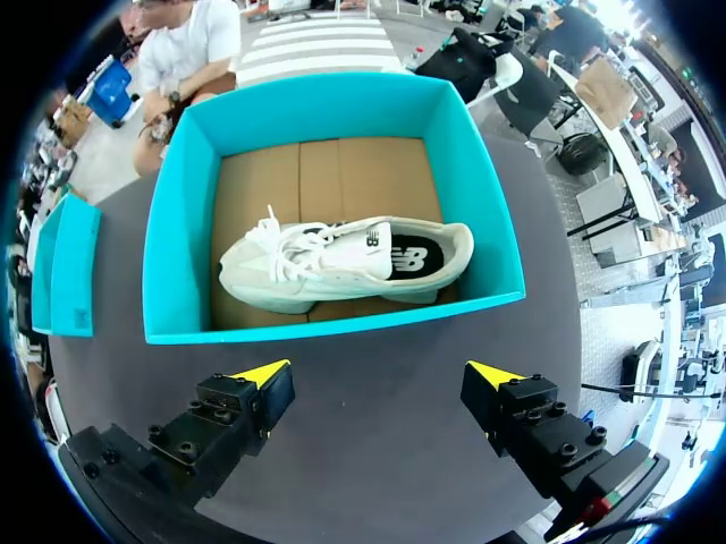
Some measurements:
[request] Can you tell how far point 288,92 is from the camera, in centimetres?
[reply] 22.3 cm
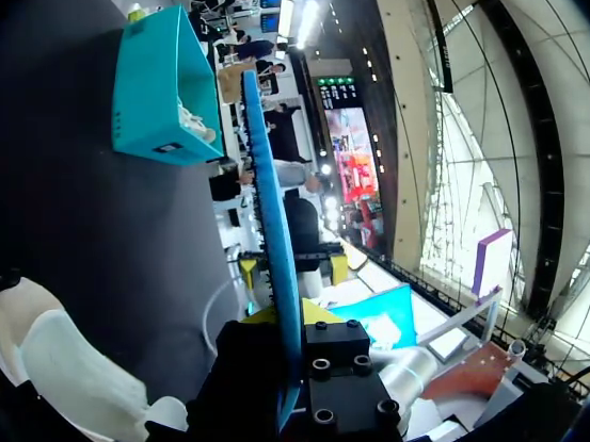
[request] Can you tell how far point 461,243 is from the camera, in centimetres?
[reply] 458.3 cm
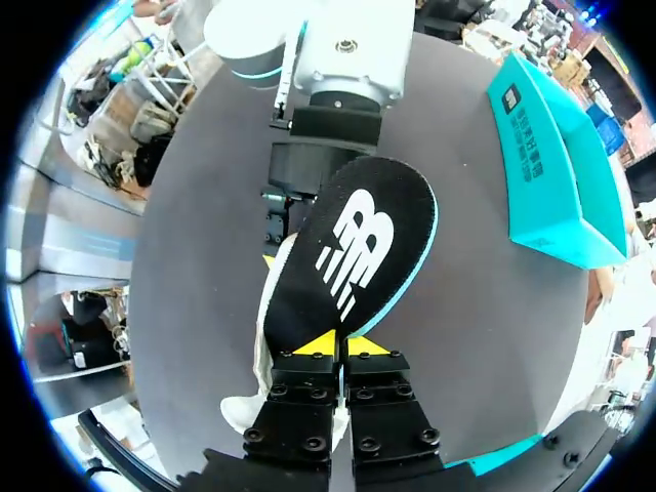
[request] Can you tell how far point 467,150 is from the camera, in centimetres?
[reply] 28.1 cm
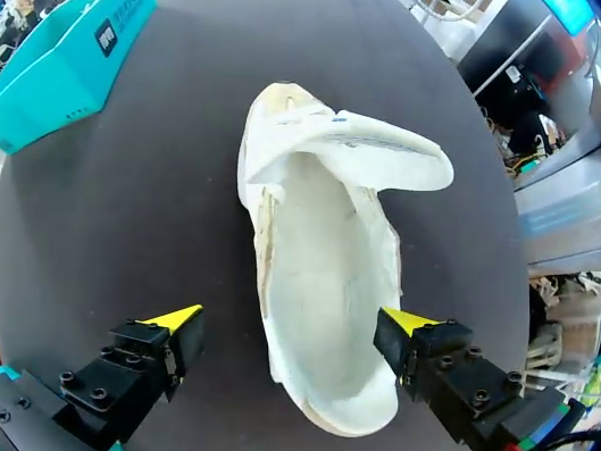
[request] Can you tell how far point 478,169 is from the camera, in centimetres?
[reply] 28.7 cm
